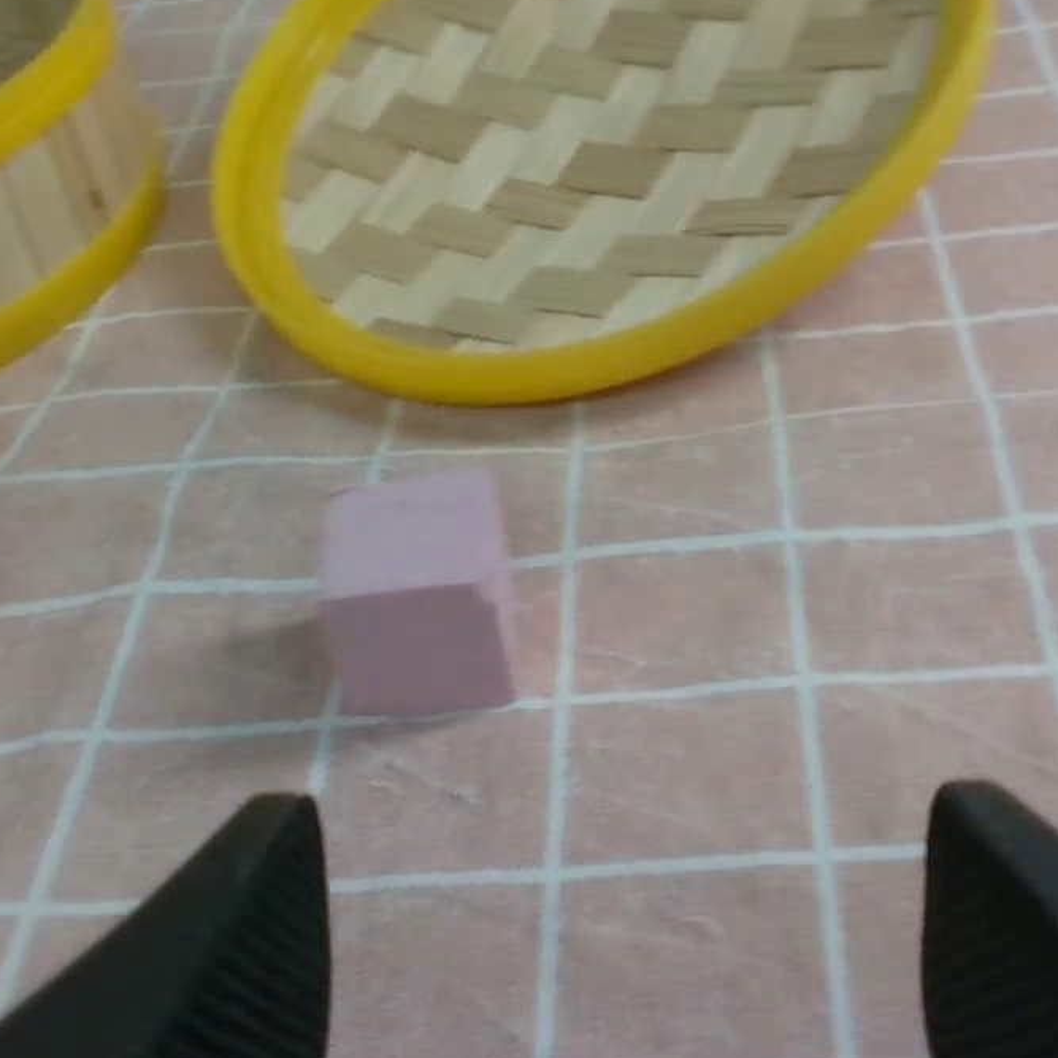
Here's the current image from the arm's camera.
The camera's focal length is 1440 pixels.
Question: How much jaw opening does the small pink cube at pixel <416, 562> require? In centimetres, please. Answer in JSON.
Answer: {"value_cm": 3.5}

Question: How far into the scene is the steamer basket at pixel <621, 118>, counting from the camera? In centimetres, please. Answer in JSON.
Answer: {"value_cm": 42.0}

